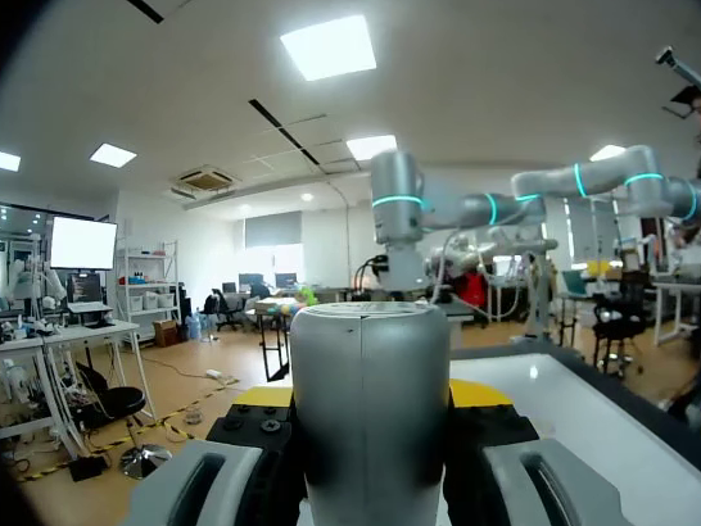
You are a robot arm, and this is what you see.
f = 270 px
Prompt: Compare the depth of the spot at pixel x=265, y=87 and the spot at pixel x=238, y=335. Which is farther?
(A) the spot at pixel x=265, y=87 (B) the spot at pixel x=238, y=335
Response: B

Prompt: Compare the depth of the spot at pixel x=206, y=395 and the spot at pixel x=437, y=117. Which is farther?
(A) the spot at pixel x=206, y=395 (B) the spot at pixel x=437, y=117
Response: B

Prompt: Compare the depth of the spot at pixel x=363, y=195 and the spot at pixel x=361, y=178. Which is farther?
(A) the spot at pixel x=361, y=178 (B) the spot at pixel x=363, y=195
Response: B

Prompt: Is the spot at pixel x=220, y=253 at less than 11 m from the camera?
(A) No (B) Yes
Response: B

Prompt: How far are the spot at pixel x=361, y=178 and the spot at pixel x=220, y=253 from each other?
(A) 5.51 m (B) 3.42 m
Response: B

